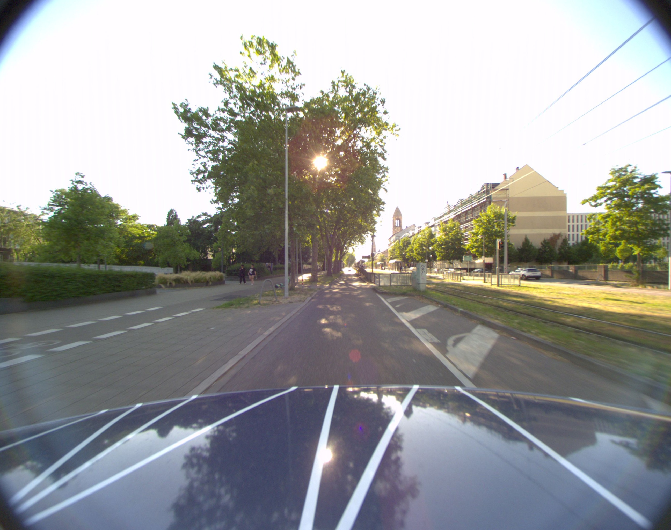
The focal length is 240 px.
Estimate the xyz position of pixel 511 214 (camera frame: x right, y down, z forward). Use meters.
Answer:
(27.59, -8.42, 37.20)

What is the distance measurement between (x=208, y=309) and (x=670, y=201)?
30783mm

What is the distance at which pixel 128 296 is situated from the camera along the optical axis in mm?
10466

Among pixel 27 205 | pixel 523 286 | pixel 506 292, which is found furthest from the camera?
pixel 27 205

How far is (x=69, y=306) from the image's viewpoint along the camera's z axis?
8.26 metres

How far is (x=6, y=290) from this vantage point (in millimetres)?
6960

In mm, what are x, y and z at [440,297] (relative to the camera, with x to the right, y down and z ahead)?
(4689, 1360, 10607)

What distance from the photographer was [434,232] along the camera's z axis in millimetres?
68379

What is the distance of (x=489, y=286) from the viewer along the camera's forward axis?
17.7 m

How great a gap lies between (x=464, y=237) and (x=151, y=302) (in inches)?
2417

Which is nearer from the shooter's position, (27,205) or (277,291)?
(277,291)

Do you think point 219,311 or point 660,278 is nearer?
point 219,311

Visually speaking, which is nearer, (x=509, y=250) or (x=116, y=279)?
(x=116, y=279)

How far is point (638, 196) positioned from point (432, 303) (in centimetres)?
2237

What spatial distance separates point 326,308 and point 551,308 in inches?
334

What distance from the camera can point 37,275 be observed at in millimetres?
7378

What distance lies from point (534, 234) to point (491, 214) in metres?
14.7

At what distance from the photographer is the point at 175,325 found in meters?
6.28

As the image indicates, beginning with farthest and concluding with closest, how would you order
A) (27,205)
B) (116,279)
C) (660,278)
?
(27,205) > (660,278) > (116,279)

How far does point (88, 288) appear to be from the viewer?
8.86 metres

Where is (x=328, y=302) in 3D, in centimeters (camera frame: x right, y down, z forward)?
(-39, 157, 1077)

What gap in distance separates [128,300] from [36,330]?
499 centimetres

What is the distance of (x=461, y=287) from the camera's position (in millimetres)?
16737
